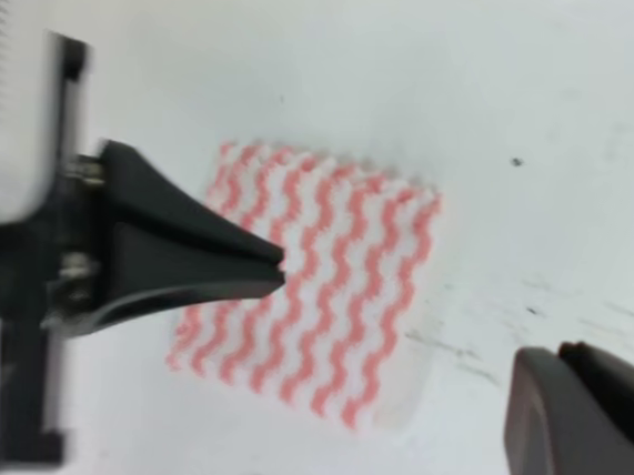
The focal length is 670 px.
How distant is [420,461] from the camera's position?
11.31 inches

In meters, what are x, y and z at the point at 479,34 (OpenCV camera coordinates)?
(0.069, -0.086, 0.294)

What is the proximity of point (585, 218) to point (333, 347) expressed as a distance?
118mm

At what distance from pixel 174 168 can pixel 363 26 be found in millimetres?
106

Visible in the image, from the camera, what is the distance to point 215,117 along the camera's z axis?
0.311m

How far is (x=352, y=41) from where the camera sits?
0.302 metres

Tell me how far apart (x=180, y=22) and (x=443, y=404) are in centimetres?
20.9

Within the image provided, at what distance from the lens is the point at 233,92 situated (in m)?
0.310

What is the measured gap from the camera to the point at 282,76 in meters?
0.306

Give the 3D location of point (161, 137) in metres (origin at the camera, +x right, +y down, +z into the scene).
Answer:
(-0.073, -0.047, 0.315)

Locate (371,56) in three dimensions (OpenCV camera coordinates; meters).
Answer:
(0.024, -0.079, 0.300)

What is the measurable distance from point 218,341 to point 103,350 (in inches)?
2.23

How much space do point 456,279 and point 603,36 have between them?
0.115 metres

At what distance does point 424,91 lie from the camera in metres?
0.294

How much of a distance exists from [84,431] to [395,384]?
14.7 cm

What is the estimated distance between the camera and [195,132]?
1.023 feet

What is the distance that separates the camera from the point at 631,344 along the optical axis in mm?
282

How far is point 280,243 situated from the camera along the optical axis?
29.7 centimetres
